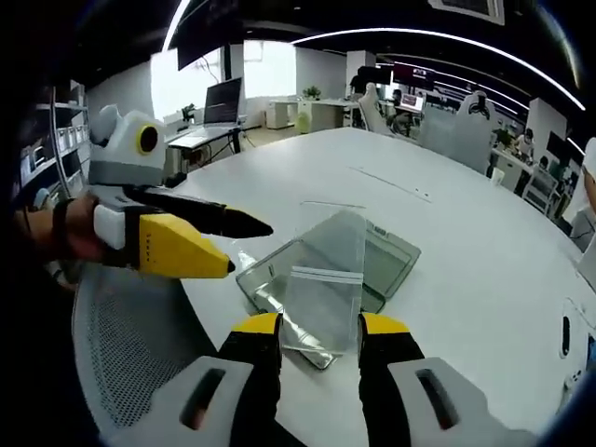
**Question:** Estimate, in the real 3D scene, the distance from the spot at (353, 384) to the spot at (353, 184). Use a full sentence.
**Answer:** The spot at (353, 184) lies at a distance from the spot at (353, 384) of about 48.2 centimetres.

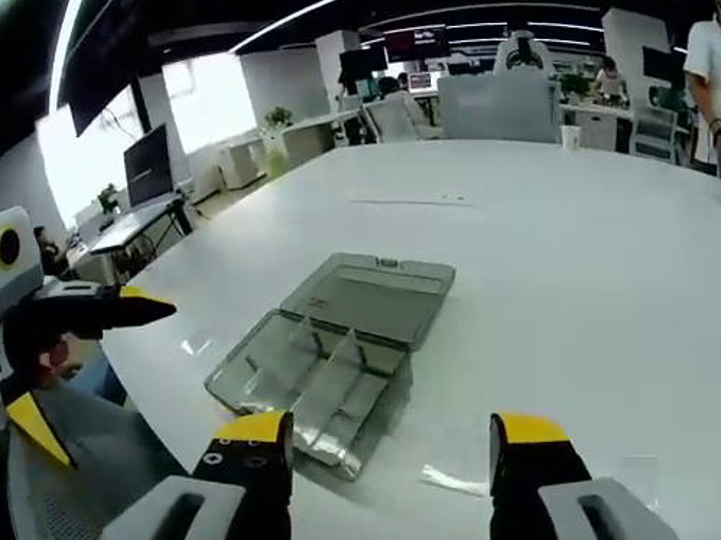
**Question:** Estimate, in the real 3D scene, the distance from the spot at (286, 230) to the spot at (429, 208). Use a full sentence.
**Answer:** The spot at (429, 208) lies at a distance from the spot at (286, 230) of about 29.9 centimetres.

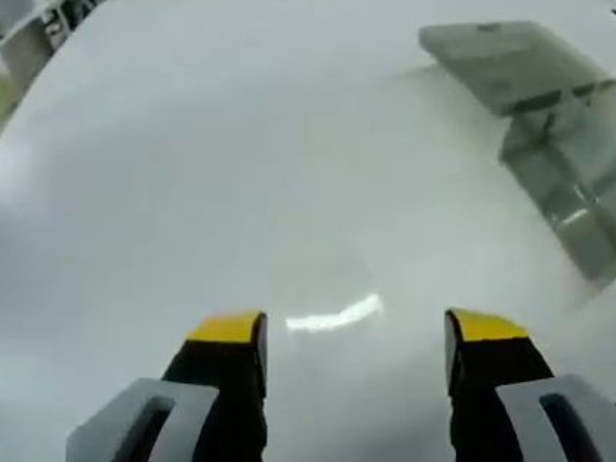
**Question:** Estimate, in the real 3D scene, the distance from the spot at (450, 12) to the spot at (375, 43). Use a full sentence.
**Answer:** The spot at (375, 43) lies at a distance from the spot at (450, 12) of about 15.3 centimetres.

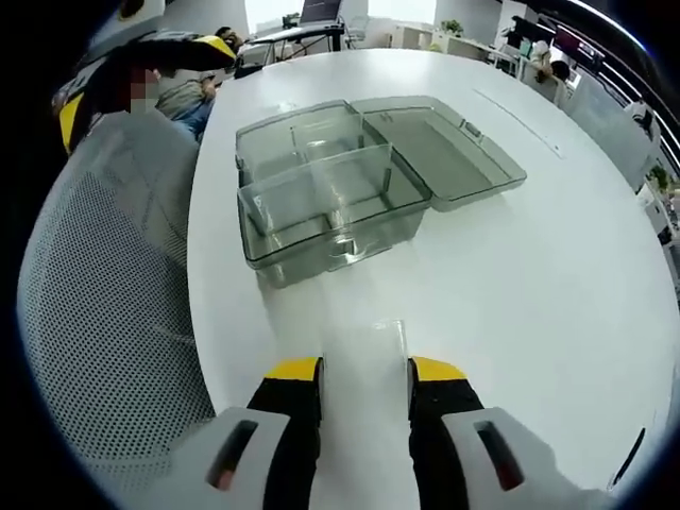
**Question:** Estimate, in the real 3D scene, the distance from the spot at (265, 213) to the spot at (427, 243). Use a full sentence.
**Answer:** The spot at (427, 243) lies at a distance from the spot at (265, 213) of about 12.6 centimetres.

